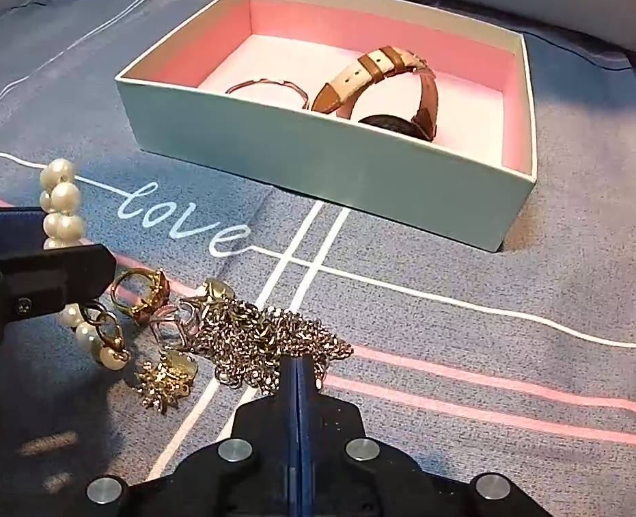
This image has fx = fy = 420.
Estimate, in the real 3D scene, the distance from the gold brooch at x=167, y=377 to the pearls at x=62, y=206. (Unit: centimetres) Round it. Answer in JSON.
Answer:
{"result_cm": 7}
between the gold brooch at x=167, y=377 and the grey-blue bedsheet at x=566, y=260 which is further from camera
Answer in JSON.
Answer:
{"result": "grey-blue bedsheet"}
Could you check if the pearls at x=62, y=206 is closer to the camera than 5 cm? Answer in JSON.
Answer:
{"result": false}
What's the length of the vector from the point at x=562, y=394 to the grey-blue bedsheet at x=566, y=260? (Unit: centimetres) Round it. Answer in JSON.
Answer:
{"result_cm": 7}
